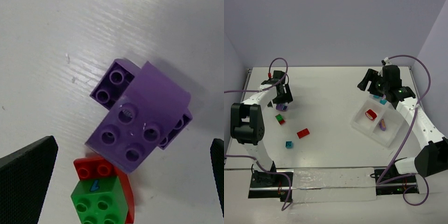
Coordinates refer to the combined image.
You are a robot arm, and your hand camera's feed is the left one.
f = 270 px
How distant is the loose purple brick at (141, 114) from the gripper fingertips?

My estimate: 19 mm.

